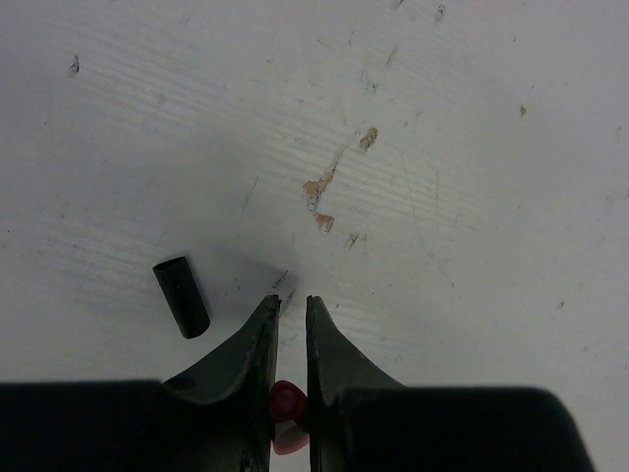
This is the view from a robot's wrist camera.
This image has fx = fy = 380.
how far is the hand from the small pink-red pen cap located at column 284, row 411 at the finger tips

Estimated at 0.053 meters.

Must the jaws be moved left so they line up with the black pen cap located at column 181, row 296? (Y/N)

Y

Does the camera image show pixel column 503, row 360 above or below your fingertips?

In the camera image, pixel column 503, row 360 is below the fingertips.

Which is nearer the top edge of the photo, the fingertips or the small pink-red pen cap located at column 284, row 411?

The fingertips are nearer the top of the photo than the small pink-red pen cap located at column 284, row 411.

